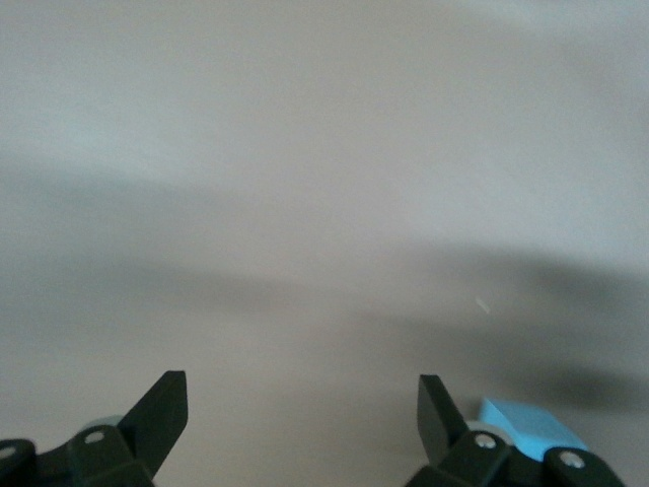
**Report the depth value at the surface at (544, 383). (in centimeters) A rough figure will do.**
35cm.

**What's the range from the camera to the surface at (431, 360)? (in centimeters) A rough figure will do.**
35cm.

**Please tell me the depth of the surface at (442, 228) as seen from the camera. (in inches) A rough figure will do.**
13in.

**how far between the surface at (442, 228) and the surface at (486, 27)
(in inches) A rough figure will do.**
7in.

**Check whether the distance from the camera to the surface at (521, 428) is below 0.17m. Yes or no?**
No.

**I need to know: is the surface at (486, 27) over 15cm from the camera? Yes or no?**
Yes.

